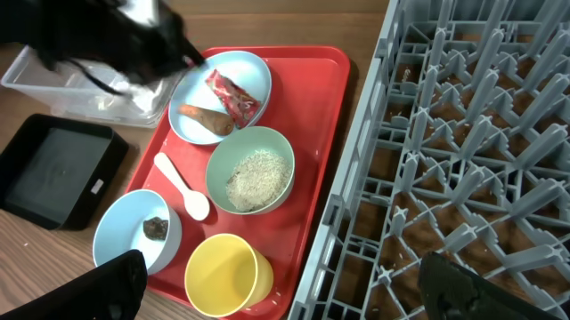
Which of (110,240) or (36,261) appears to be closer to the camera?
(110,240)

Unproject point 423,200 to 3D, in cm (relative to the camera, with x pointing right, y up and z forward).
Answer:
(15.8, -4.6, 32.0)

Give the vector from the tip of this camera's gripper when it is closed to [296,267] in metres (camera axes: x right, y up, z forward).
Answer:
(0.016, -0.089, 0.236)

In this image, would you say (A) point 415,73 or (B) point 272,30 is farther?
(B) point 272,30

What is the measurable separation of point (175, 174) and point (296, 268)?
9.24 inches

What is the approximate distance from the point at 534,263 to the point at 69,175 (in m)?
0.660

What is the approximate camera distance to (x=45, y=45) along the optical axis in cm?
25.2

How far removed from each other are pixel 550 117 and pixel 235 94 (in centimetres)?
39.2

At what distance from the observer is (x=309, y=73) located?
1.491 ft

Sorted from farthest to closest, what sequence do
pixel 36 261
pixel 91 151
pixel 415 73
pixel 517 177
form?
pixel 91 151, pixel 36 261, pixel 415 73, pixel 517 177

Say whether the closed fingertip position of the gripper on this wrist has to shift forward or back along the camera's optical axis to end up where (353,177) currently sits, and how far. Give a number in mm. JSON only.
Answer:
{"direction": "forward", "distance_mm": 198}

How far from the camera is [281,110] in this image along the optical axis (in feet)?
1.443

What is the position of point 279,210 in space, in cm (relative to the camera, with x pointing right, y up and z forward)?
(-0.3, -6.5, 37.2)

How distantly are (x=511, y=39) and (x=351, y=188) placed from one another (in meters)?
0.295

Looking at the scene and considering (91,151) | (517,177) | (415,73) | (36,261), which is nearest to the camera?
(517,177)

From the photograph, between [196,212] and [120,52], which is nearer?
[120,52]

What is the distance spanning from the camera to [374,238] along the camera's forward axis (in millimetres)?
323

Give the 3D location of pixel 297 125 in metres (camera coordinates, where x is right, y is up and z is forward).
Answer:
(0.022, 0.049, 0.420)

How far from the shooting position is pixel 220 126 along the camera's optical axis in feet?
1.407

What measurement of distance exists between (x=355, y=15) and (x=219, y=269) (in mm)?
442

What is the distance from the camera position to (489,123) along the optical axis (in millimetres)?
252

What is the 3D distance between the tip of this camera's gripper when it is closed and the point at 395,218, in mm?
190

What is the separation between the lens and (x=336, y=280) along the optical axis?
0.307 meters

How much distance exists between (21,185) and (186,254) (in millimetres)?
418

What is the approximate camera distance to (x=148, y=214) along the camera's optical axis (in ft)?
1.372

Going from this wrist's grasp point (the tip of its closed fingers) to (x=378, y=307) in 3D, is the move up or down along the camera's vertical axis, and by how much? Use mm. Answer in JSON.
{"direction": "down", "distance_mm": 117}

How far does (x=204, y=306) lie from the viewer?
274 mm
